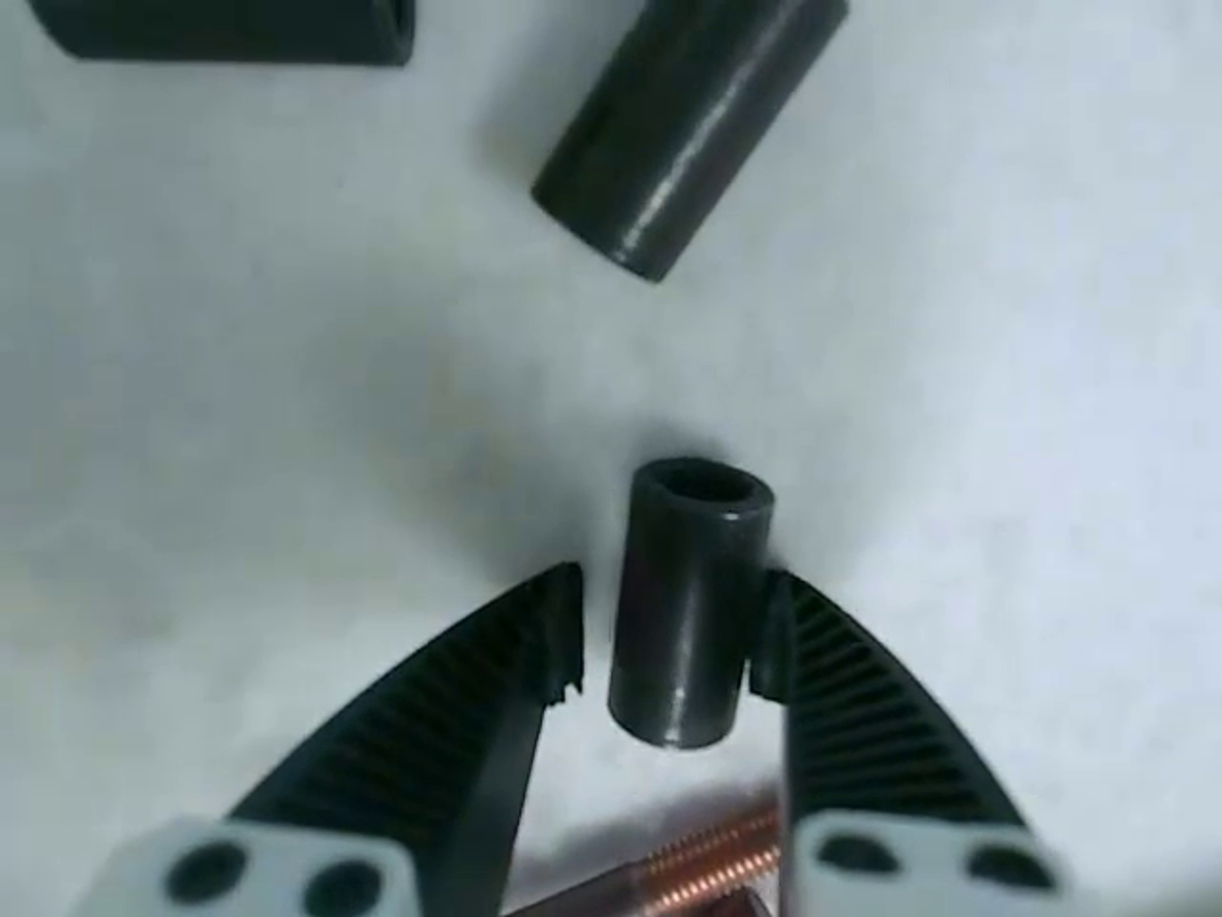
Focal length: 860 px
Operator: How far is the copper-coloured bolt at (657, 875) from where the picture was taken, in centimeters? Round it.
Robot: 14 centimeters
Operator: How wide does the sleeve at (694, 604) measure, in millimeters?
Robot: 19 millimeters
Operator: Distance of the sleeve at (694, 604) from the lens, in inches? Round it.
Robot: 4 inches
